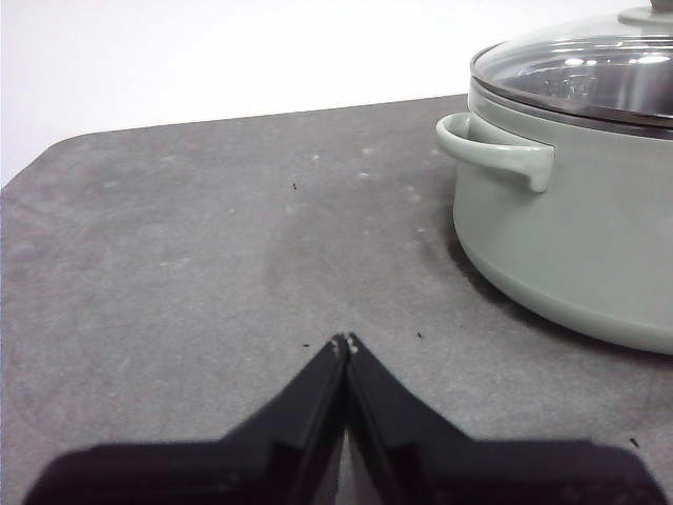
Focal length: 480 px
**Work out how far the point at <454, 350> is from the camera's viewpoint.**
approx. 29.2 cm

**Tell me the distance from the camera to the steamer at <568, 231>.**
approx. 24.7 cm

